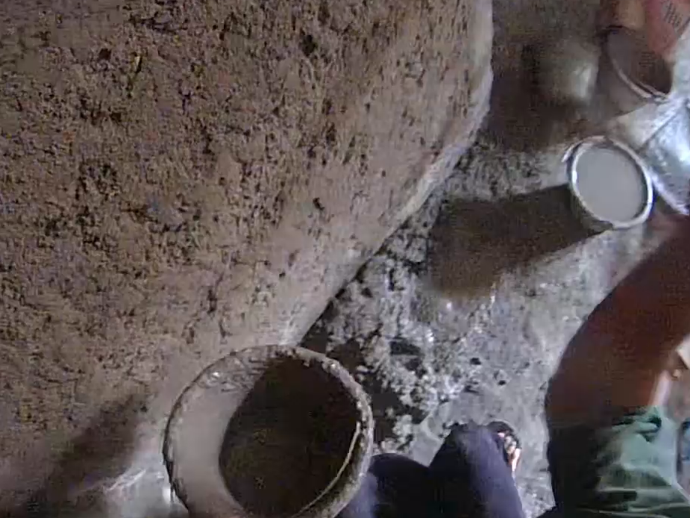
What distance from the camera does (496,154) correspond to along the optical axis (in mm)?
1312

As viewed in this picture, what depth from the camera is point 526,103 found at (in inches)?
50.38

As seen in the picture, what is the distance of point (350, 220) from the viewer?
0.937m

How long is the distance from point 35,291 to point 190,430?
27.6 cm

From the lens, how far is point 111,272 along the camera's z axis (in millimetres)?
472

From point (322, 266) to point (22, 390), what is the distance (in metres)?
0.647

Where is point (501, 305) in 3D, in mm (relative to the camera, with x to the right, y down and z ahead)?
(441, 123, 1227)

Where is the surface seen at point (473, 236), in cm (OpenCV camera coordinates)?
(36.9, -6.4, 127.6)

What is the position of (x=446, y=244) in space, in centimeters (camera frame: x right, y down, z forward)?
(28.9, -4.2, 127.8)

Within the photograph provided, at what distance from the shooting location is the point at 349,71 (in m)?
0.602

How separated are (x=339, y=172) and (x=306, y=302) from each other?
383 millimetres

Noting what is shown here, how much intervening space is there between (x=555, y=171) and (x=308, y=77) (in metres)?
0.993

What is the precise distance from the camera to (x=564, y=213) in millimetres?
1258

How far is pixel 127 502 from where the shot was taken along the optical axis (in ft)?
3.015

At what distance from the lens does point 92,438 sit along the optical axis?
0.677 m

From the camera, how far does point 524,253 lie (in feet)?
4.130
